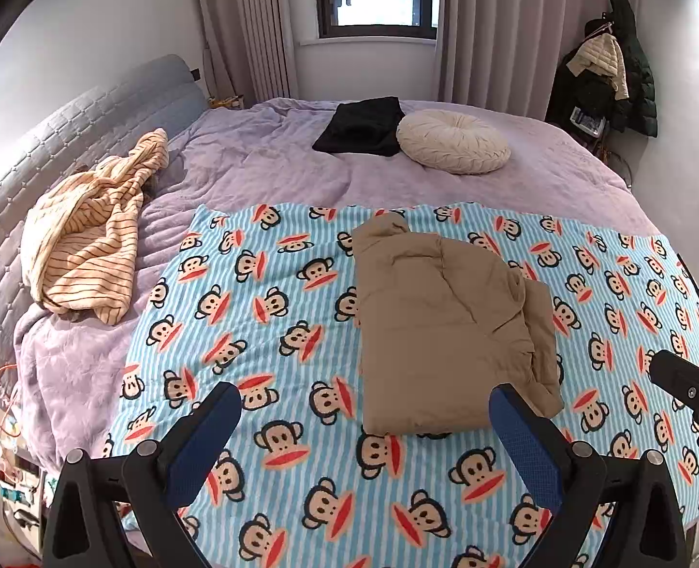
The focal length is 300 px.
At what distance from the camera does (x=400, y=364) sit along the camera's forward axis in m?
0.354

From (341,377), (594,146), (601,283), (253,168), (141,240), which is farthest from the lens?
(594,146)

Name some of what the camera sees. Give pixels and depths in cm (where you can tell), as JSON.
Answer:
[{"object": "lavender-quilted bed", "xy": [273, 161], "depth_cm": 93.2}, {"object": "dark-framed window", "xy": [376, 1]}, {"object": "monkey-print blanket", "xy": [263, 335], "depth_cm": 50.3}, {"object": "crumpled striped garment", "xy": [85, 240]}]

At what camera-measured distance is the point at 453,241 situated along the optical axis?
0.444 meters

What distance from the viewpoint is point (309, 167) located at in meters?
0.874

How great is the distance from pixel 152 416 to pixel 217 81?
216.5 centimetres

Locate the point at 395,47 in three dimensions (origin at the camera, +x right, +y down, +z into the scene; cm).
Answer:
(25.6, -145.3, 138.8)

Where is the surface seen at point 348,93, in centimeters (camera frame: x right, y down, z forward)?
(-1.9, -125.3, 167.0)

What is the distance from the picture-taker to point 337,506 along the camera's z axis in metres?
0.310

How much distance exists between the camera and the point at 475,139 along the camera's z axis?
74.7 centimetres

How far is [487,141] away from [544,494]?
919 mm

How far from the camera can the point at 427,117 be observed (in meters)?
0.841

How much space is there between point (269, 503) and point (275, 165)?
0.924 m

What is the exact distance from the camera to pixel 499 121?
1119mm

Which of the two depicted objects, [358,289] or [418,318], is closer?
[418,318]

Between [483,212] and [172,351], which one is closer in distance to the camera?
[172,351]

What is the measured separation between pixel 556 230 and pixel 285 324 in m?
0.679

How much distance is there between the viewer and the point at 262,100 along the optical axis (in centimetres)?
165.4
